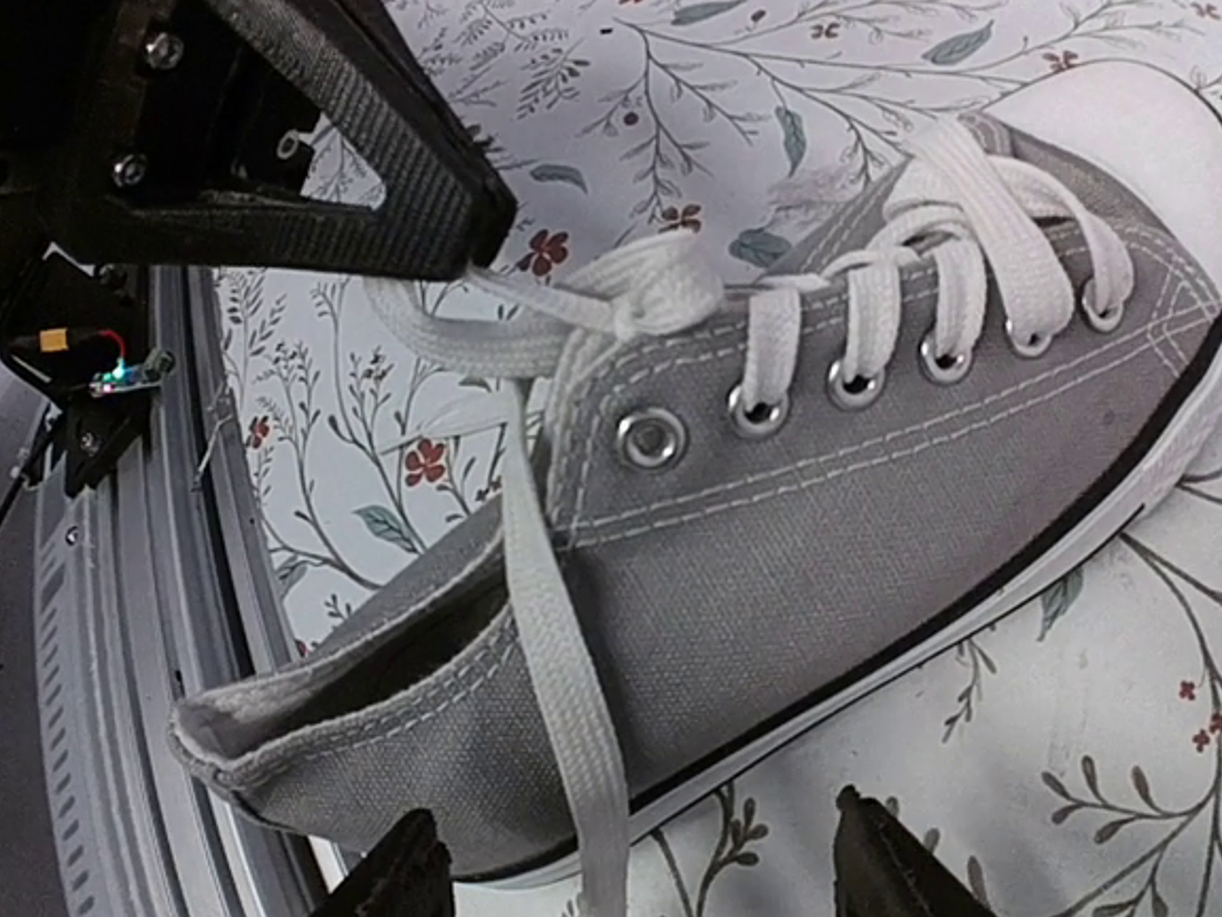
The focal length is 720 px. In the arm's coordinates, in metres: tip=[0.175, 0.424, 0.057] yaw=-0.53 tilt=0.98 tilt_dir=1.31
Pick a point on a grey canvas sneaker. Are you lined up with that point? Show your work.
Grey canvas sneaker: at (796, 480)
Spot straight below the gripper: (732, 832)
Gap right in the image ≈ 0.028 m
Gap up in the image ≈ 0.050 m
Image right, in the arm's axes = (cos(yaw), sin(yaw)) = (cos(-0.53), sin(-0.53)) = (0.863, -0.506)
Image up, in the arm's axes = (-sin(yaw), cos(yaw)) = (0.506, 0.863)
Move = gap right × image right + gap up × image up = 0.028 × (0.863, -0.506) + 0.050 × (0.506, 0.863) = (0.049, 0.029) m
New position = tip + move = (0.175, 0.424) + (0.049, 0.029) = (0.224, 0.453) m
Distance to move = √(0.049² + 0.029²) = 0.057 m
Lined up (within 0.02 m)? 0.057 ≥ 0.02, so no
